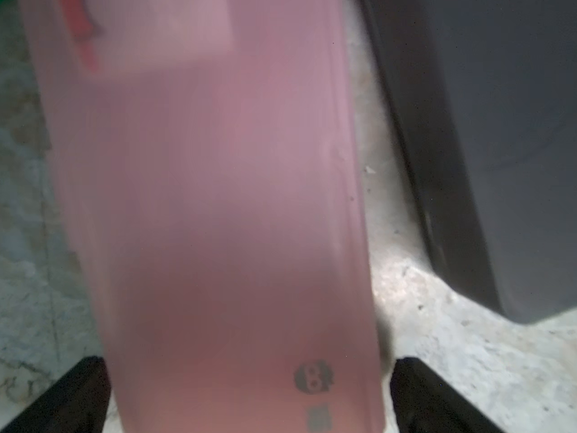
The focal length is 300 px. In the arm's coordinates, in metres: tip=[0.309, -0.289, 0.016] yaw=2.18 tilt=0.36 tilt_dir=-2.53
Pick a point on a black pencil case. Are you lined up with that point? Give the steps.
Black pencil case: at (549, 113)
Going straight down, the gripper lands at: (251, 352)
Offset right in the picture ≈ 0.073 m
Offset up in the picture ≈ 0.071 m
Picture right, in the arm's axes = (cos(yaw), sin(yaw)) = (cos(2.18), sin(2.18)) = (-0.572, 0.820)
Picture up, in the arm's axes = (-sin(yaw), cos(yaw)) = (-0.820, -0.572)
Move = offset right · picture right + offset up · picture up = 0.073 · (-0.572, 0.820) + 0.071 · (-0.820, -0.572) = (-0.100, 0.019) m
New position = tip + move = (0.309, -0.289) + (-0.100, 0.019) = (0.209, -0.270) m
Distance to move = √((-0.100)² + 0.019²) = 0.102 m
Lined up (within 0.02 m)? 0.102 ≥ 0.02, so no
